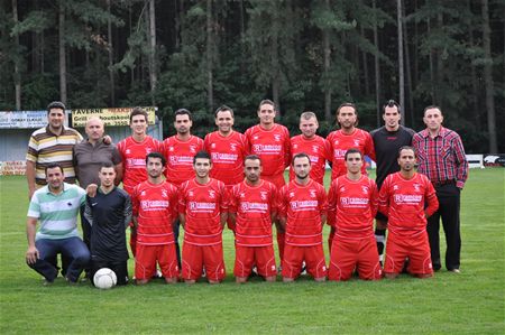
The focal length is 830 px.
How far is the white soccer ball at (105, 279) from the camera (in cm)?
932.0
